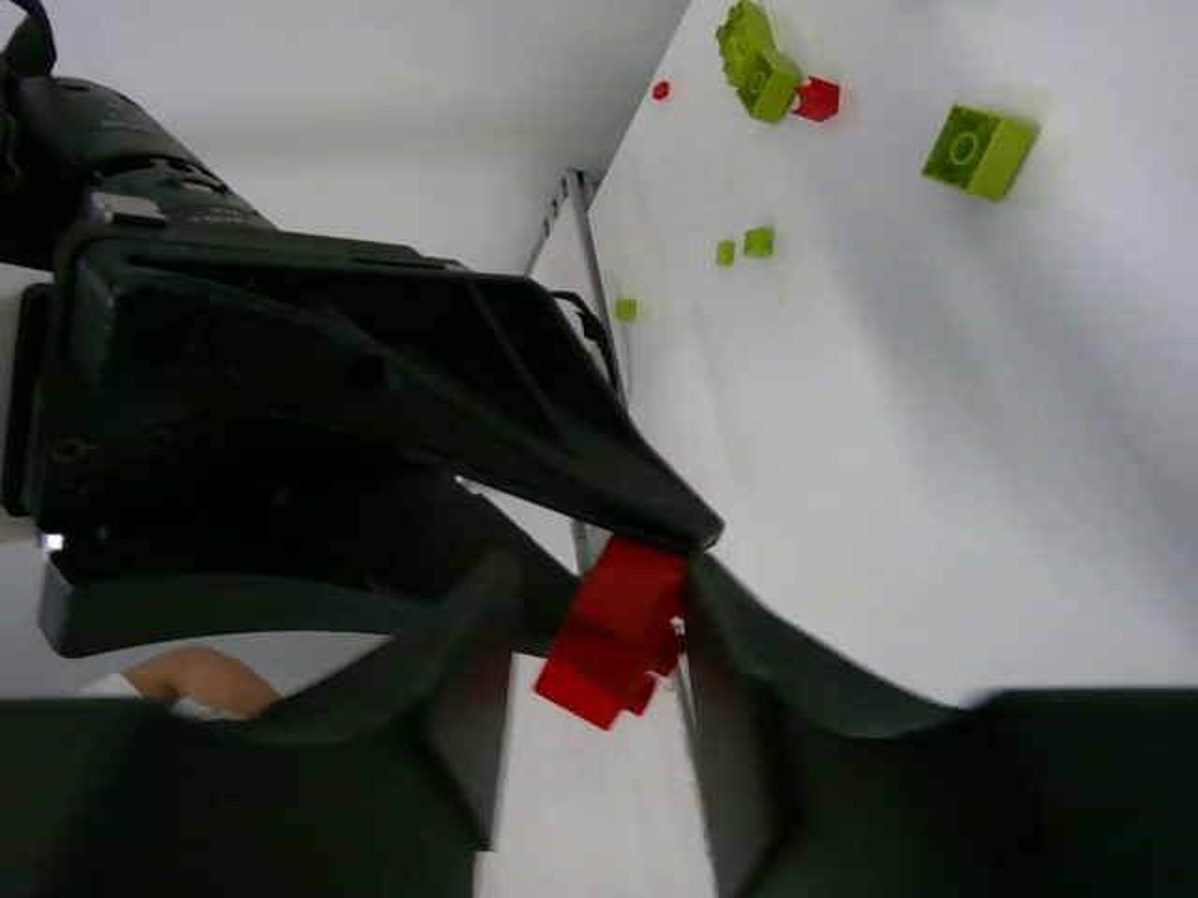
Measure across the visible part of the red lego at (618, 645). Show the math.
Physical span ≈ 3.9 cm
Edges: (582, 718), (665, 552)
Apparent span = sqrt((665 - 582)^2 + (718 - 552)^2) = 186 px
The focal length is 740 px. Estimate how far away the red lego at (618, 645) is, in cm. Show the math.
Depth = focal length * physical span / apparent span = 740 * 3.9 / 186 = 15.5 cm
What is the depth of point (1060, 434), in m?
0.285
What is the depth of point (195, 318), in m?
0.112
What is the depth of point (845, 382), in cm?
39.7
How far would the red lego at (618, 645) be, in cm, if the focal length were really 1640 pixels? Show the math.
Depth = focal length * physical span / apparent span = 1640 * 3.9 / 186 = 34.4 cm
